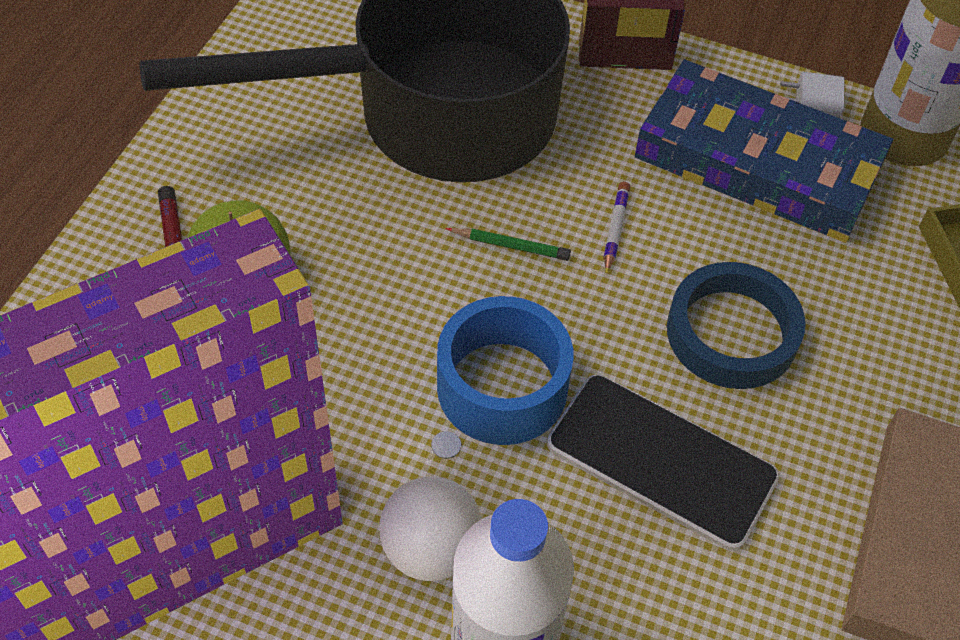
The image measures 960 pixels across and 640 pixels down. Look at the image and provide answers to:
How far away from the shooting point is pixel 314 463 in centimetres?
74.9

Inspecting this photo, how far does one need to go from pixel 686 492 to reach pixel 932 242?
1.022ft

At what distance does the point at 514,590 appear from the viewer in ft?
2.171

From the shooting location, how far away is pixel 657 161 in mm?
1020

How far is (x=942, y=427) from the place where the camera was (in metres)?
0.857

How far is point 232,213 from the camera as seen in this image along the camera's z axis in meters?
0.894

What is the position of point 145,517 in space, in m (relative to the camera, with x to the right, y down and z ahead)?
(-0.187, 0.110, 0.691)

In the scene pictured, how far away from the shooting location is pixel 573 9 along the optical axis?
1132mm

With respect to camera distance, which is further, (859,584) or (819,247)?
(819,247)

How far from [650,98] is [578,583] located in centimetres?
45.4

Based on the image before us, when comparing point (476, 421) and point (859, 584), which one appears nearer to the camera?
point (859, 584)

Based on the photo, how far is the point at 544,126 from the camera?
1.006m

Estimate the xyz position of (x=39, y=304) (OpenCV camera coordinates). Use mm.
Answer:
(-213, -7, 598)

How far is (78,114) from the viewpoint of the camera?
2315 mm

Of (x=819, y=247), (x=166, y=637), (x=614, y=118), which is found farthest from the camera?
(x=614, y=118)

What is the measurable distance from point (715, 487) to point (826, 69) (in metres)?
1.788

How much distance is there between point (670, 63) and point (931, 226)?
265 millimetres

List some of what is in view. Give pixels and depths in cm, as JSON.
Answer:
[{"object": "phone", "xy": [664, 461], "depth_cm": 86.0}]
